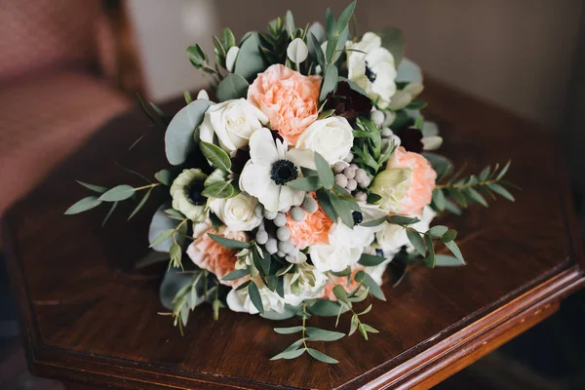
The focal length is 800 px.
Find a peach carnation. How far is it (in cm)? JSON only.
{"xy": [286, 99], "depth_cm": 73.6}
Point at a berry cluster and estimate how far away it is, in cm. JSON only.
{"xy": [279, 228], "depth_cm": 74.3}
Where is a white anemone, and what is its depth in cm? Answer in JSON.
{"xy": [273, 171], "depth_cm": 72.7}
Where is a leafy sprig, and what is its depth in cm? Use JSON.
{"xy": [471, 187], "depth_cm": 92.1}
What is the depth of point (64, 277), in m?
0.885
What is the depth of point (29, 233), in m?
0.958
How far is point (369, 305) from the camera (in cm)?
81.5
